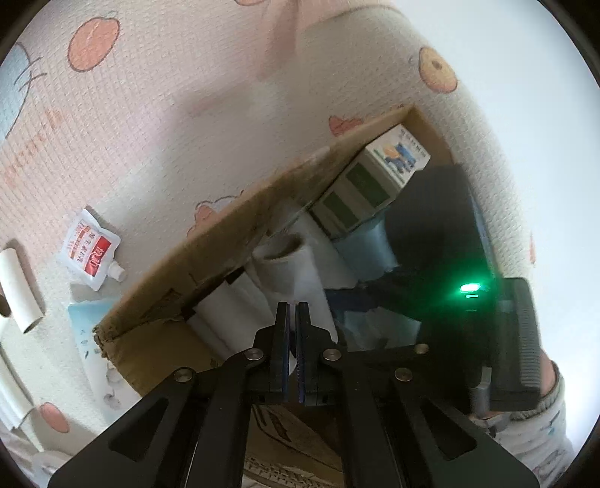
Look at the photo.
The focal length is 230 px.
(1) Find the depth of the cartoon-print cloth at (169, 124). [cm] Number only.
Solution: 23.3
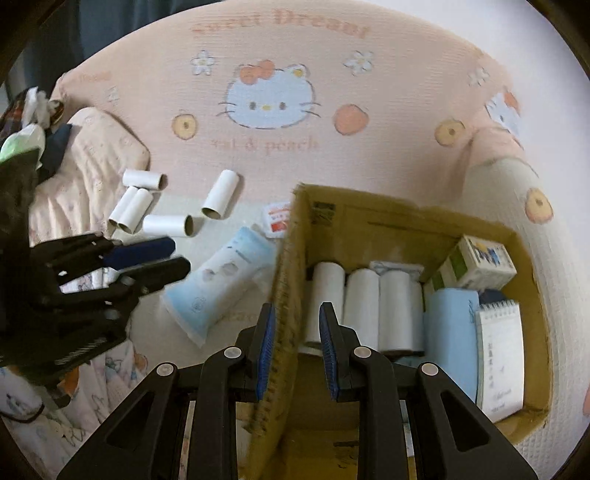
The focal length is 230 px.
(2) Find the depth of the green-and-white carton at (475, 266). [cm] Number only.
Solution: 17.9
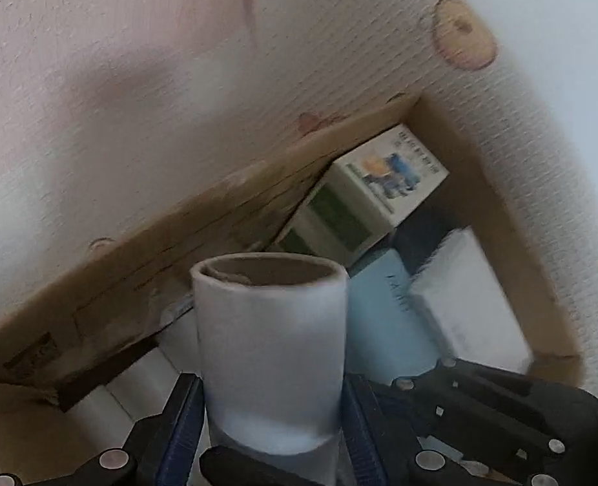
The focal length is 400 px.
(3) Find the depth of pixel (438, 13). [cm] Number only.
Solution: 23.0
